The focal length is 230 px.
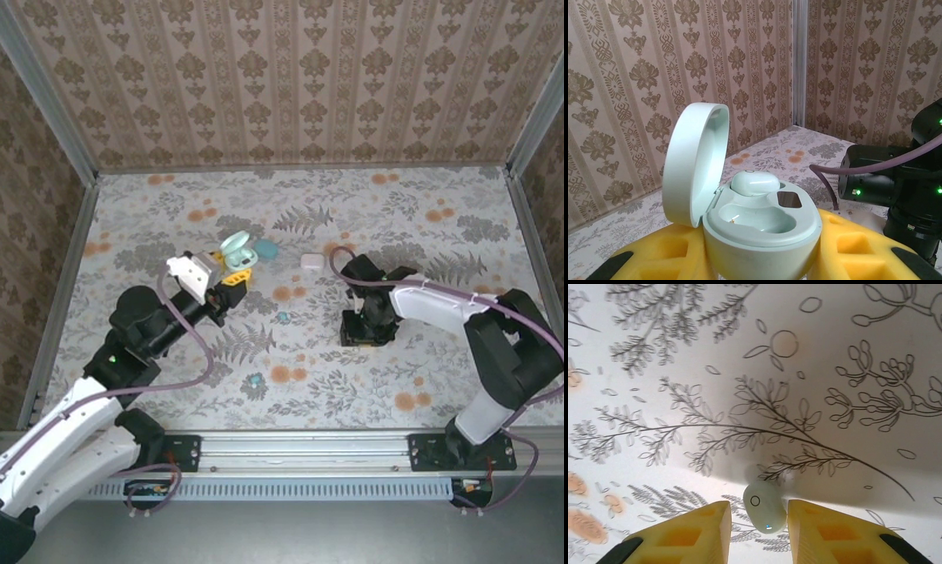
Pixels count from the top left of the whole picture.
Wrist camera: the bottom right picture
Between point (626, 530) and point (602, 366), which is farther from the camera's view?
point (626, 530)

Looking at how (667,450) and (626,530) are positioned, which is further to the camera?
(626,530)

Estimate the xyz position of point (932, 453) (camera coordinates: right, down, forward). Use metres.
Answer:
(0.062, 0.010, 0.080)

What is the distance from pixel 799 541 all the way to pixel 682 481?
65 mm

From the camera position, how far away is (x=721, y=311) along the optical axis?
0.248 feet

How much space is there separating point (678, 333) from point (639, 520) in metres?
0.11

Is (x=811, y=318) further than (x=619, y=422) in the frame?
No

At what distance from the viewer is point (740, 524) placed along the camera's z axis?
11.6 cm

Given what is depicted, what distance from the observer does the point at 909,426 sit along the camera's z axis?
0.08m

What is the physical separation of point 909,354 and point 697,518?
0.08 m

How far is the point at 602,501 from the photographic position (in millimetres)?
134

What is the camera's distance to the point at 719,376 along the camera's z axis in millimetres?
85

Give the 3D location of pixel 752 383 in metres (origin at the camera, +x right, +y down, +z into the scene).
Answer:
(-0.001, -0.015, 0.083)

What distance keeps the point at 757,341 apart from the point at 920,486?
81 millimetres

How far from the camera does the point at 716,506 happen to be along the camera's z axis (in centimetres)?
8.5

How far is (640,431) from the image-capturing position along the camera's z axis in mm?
105

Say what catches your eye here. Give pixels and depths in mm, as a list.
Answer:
- white bud (764, 506): 95 mm

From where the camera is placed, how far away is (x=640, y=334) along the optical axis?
85 mm
